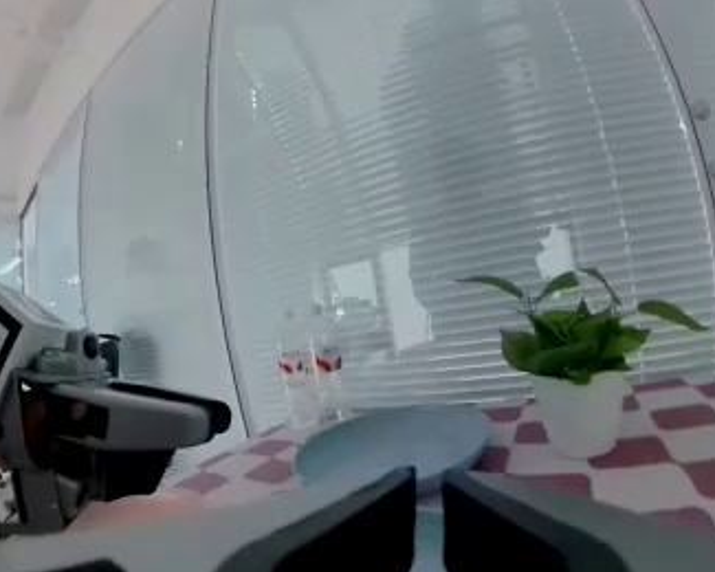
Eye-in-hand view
Give the depth of the surface at (262, 45) relative to the camera. Roughly is fine. Answer in a sentence.
=> Its depth is about 81 cm.
Give the depth of the surface at (691, 53) relative to the camera. Roughly is fine. Answer in a sentence.
=> It's about 34 cm away.
Next: the surface at (507, 190) or the surface at (210, 212), which is closer to the camera? Answer in a sentence.
=> The surface at (507, 190) sits closer.
depth from camera for the surface at (157, 403)
Roughly is fine. Tell me briefly.
=> Maybe 19 cm.
I need to know if the surface at (399, 447) is closer than 30 cm to the camera. (yes/no)
=> no
How far back from the lens is the surface at (419, 460)? Roughly is fine. Answer in a sentence.
=> It's 37 cm away.
